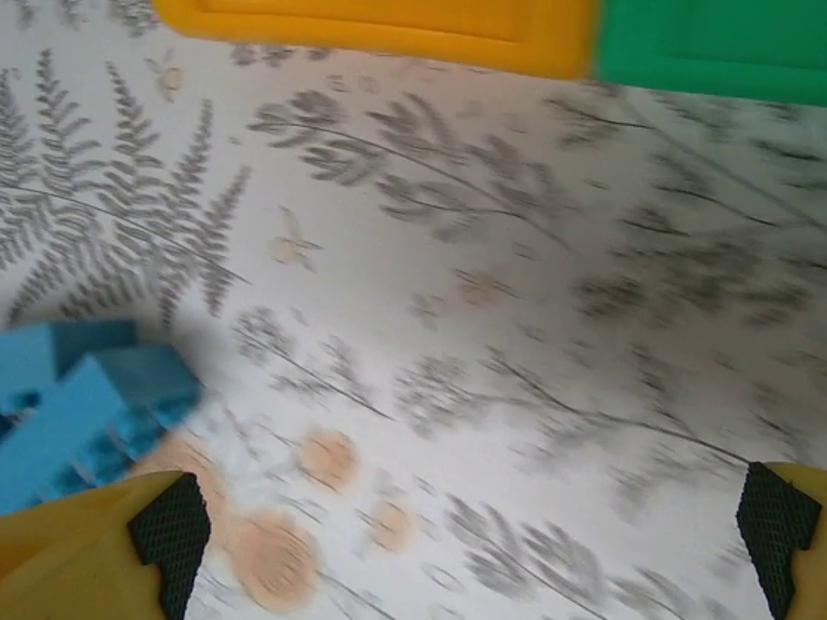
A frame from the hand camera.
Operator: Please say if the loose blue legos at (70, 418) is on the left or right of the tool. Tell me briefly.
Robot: Left, no doubt.
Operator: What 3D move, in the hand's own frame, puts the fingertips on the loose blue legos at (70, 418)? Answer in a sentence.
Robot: Go 11.3 cm to the left, 3.3 cm down and 6.1 cm forward.
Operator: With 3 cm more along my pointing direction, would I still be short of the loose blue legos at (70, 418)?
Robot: Yep.
